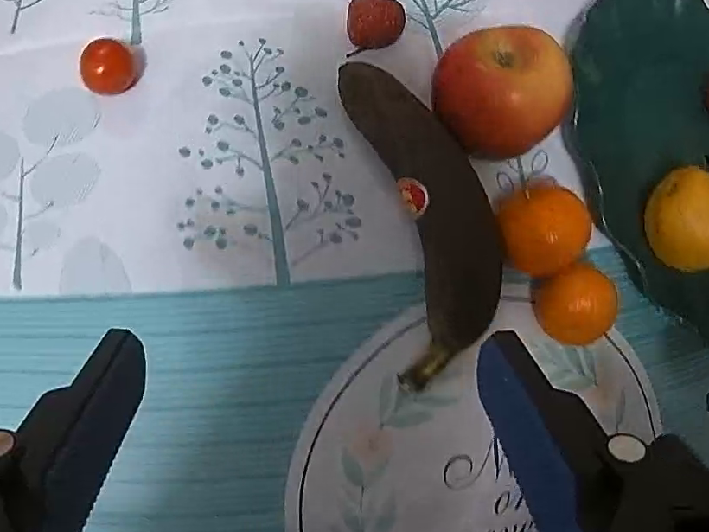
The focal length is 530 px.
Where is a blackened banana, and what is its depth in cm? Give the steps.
Pixel: (439, 186)
Opposite edges: (403, 86), (459, 351)
Span in the image = sqrt((459 - 403)**2 + (351 - 86)**2) = 271 px
True span ~ 12.2 cm
Depth = focal length * true span / span in the image = 530 * 12.2 / 271 = 23.9 cm
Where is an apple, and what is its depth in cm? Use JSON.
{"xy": [502, 84], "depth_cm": 21.5}
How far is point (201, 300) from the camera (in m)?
0.23
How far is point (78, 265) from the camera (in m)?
0.23
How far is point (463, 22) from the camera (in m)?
0.29
